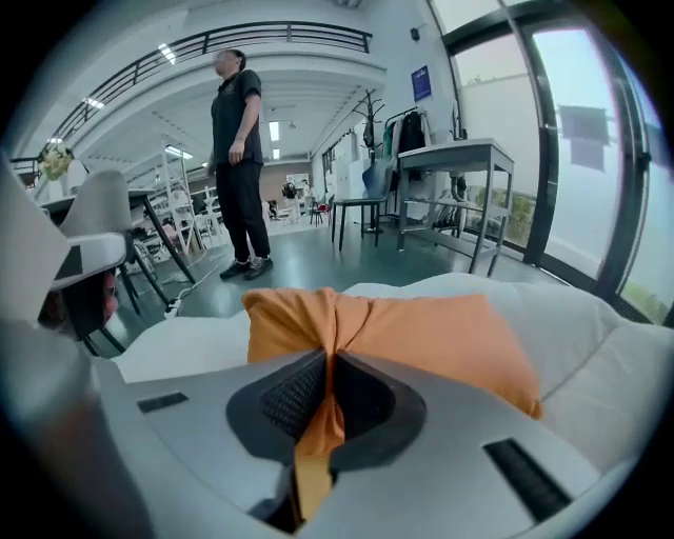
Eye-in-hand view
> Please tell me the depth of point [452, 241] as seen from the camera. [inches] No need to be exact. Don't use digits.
forty inches
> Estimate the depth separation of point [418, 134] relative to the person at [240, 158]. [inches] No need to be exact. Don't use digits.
nineteen inches
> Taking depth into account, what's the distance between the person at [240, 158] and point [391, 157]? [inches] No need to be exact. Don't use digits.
forty-four inches
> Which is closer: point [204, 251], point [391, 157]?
point [391, 157]
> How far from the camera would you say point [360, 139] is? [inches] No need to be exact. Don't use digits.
eighty-one inches
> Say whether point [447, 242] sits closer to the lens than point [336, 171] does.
yep
